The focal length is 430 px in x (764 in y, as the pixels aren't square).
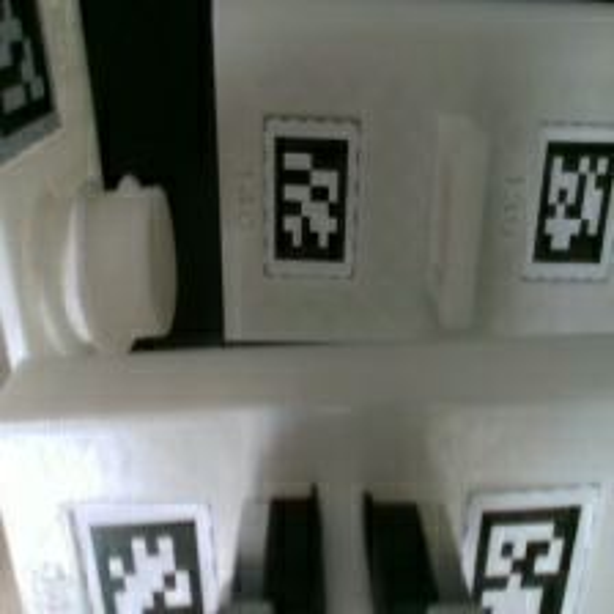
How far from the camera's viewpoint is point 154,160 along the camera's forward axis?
0.128 m

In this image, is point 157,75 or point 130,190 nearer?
point 130,190

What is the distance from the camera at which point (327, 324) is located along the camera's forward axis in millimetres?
126

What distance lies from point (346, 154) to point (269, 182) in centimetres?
2.1

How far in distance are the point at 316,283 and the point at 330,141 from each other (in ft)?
0.076

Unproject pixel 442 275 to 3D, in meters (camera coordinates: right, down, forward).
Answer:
(0.033, -0.004, 0.109)

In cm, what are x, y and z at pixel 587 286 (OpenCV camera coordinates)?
(7.9, -0.3, 12.4)

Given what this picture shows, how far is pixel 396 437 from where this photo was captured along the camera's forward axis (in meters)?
0.074

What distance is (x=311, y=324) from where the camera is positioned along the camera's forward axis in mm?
126

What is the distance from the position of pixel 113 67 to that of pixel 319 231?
0.063 m

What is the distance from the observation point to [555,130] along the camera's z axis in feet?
0.375

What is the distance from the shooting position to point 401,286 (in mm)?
123

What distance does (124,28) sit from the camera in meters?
0.120

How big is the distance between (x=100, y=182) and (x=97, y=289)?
3.9cm

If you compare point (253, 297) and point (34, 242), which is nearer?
point (34, 242)

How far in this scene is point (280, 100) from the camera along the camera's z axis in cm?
11.2

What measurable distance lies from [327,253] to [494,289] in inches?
1.90

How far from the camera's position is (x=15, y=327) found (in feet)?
0.304

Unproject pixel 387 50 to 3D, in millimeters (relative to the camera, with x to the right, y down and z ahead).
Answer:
(19, -36, 110)

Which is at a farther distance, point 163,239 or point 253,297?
point 253,297
